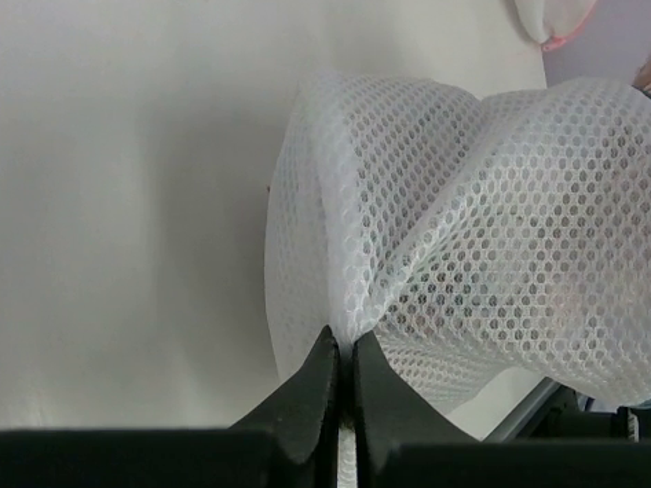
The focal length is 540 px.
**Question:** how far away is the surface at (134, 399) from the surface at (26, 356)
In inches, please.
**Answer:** around 1.6in

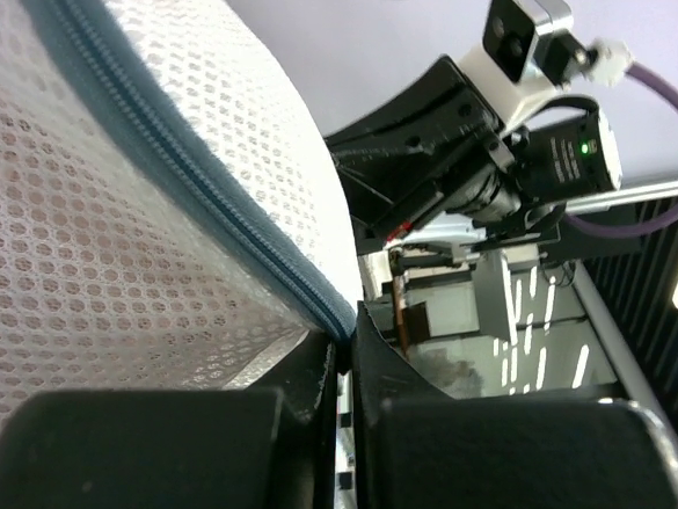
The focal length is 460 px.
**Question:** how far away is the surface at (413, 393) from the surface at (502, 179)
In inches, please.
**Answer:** around 10.7in

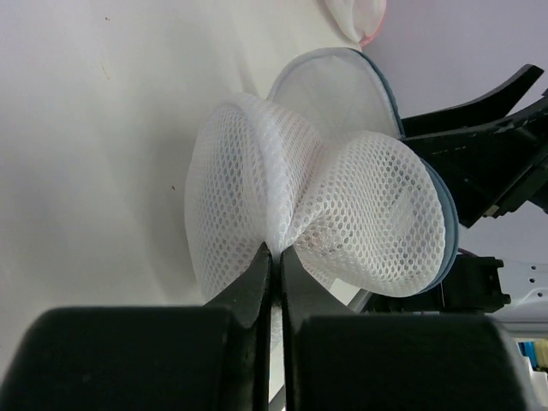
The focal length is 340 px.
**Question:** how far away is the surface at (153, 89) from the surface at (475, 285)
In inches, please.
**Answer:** around 17.6in

